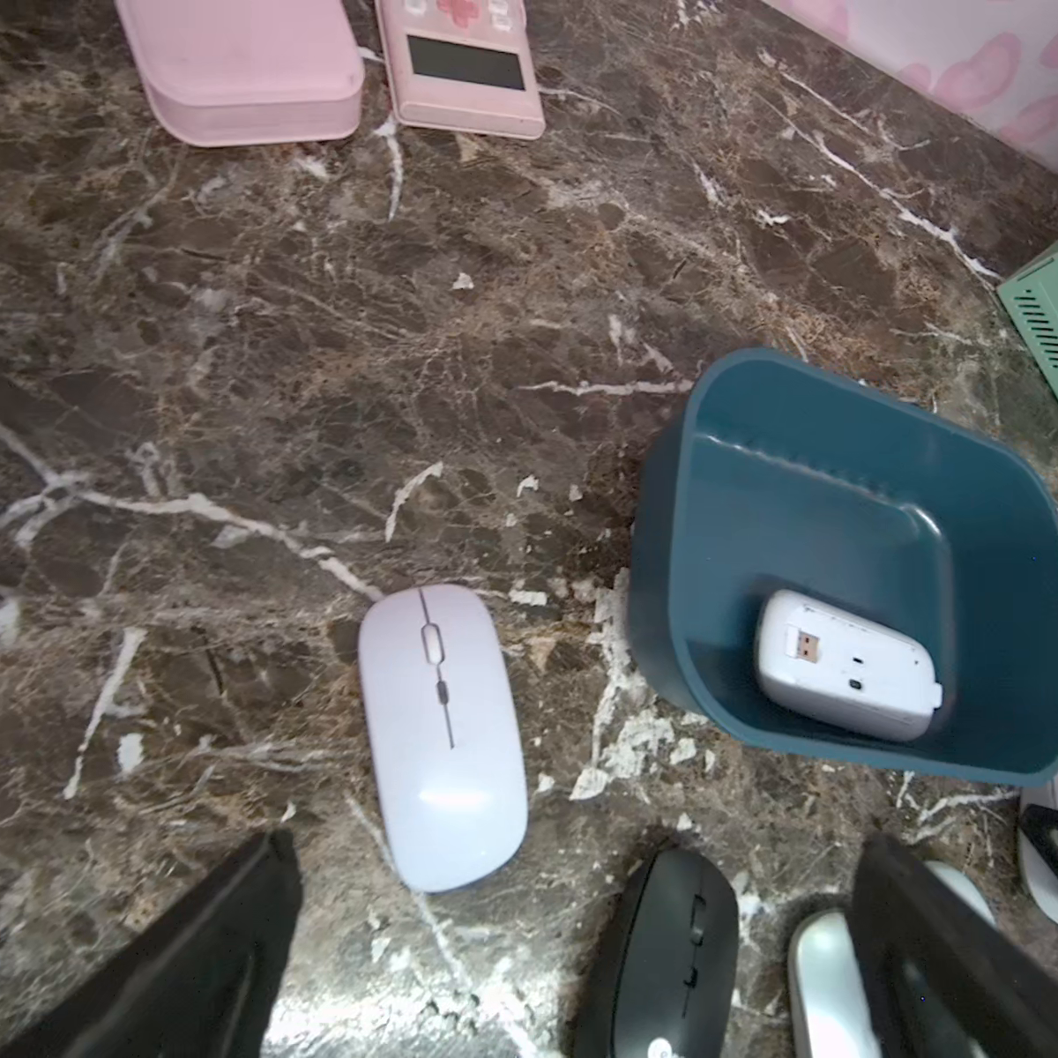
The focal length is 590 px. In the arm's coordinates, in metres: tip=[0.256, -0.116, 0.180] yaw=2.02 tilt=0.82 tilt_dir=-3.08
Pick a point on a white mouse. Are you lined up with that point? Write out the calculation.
White mouse: pixel (434, 670)
Where the gripper would land if it went straight down: (427, 774)
Offset right in the picture: about 0.001 m
Offset up in the picture: about 0.036 m
Picture right, in the arm's axes = (cos(yaw), sin(yaw)) = (cos(2.02), sin(2.02)) = (-0.434, 0.901)
Picture up, in the arm's axes = (-sin(yaw), cos(yaw)) = (-0.901, -0.434)
Move = offset right * picture right + offset up * picture up = 0.001 * (-0.434, 0.901) + 0.036 * (-0.901, -0.434) = (-0.033, -0.015) m
Target = tip + move = (0.256, -0.116) + (-0.033, -0.015) = (0.223, -0.131) m
Distance to move = sqrt((-0.033)^2 + (-0.015)^2) = 0.036 m
Lined up (within 0.02 m)? 0.036 >= 0.02, so no
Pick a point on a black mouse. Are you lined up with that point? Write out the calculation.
Black mouse: pixel (657, 994)
Where the gripper would land if it went straight down: (427, 774)
Offset right in the picture: about 0.096 m
Offset up in the picture: about -0.080 m
Picture right, in the arm's axes = (cos(yaw), sin(yaw)) = (cos(2.02), sin(2.02)) = (-0.434, 0.901)
Picture up, in the arm's axes = (-sin(yaw), cos(yaw)) = (-0.901, -0.434)
Move = offset right * picture right + offset up * picture up = 0.096 * (-0.434, 0.901) + (-0.080) * (-0.901, -0.434) = (0.030, 0.121) m
Target = tip + move = (0.256, -0.116) + (0.030, 0.121) = (0.286, 0.005) m
Distance to move = sqrt(0.030^2 + 0.121^2) = 0.125 m
Lined up (within 0.02 m)? 0.125 >= 0.02, so no
